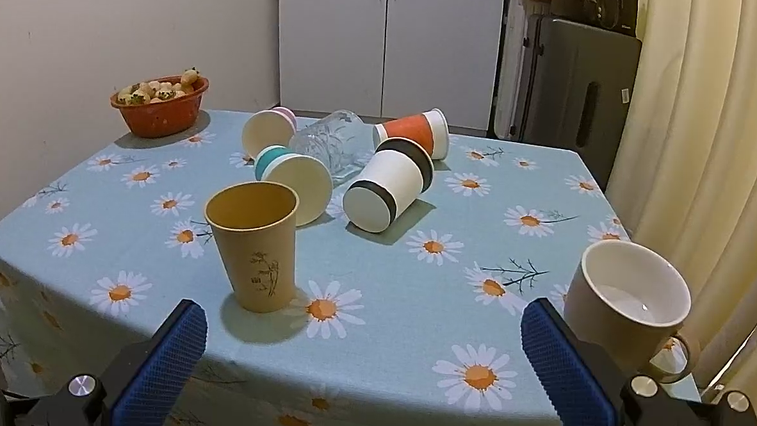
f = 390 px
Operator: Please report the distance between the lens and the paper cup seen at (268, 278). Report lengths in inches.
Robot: Its depth is about 11 inches.
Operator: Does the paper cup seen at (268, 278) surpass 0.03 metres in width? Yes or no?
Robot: yes
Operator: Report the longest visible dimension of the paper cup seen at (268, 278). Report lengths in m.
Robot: 0.10 metres.
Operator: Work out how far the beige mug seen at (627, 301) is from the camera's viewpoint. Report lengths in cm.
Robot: 28 centimetres.
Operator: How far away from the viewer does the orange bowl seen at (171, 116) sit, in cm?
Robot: The orange bowl seen at (171, 116) sits about 59 centimetres away.
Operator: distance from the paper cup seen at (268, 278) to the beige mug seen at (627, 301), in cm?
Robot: Straight line: 30 centimetres.
